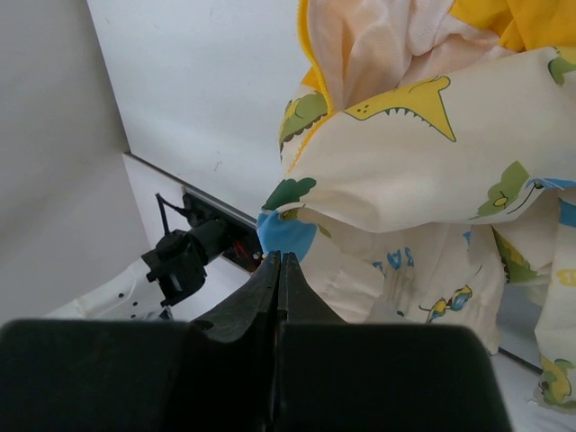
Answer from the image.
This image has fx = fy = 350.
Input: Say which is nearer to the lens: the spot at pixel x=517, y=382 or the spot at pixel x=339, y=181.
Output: spot at pixel x=339, y=181
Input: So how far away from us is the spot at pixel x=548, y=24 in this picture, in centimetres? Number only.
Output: 20.0
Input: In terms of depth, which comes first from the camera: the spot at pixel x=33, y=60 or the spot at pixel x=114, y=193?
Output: spot at pixel x=33, y=60
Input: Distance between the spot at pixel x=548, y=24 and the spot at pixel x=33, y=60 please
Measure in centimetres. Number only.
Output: 65.7
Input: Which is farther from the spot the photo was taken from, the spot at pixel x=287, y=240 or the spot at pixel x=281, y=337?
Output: spot at pixel x=287, y=240
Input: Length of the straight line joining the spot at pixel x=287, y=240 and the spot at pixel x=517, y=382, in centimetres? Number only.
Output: 35.1
